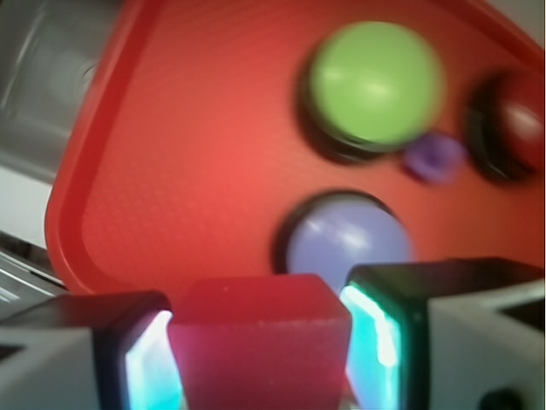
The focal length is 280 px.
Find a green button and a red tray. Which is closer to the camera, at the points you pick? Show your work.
Green button: at (376, 76), depth ≈ 14.3 cm
Red tray: at (188, 161), depth ≈ 18.0 cm
Comparison: 14.3 < 18.0
Closer: green button
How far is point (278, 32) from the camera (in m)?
0.178
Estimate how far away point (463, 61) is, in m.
0.182
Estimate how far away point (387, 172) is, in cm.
18.1
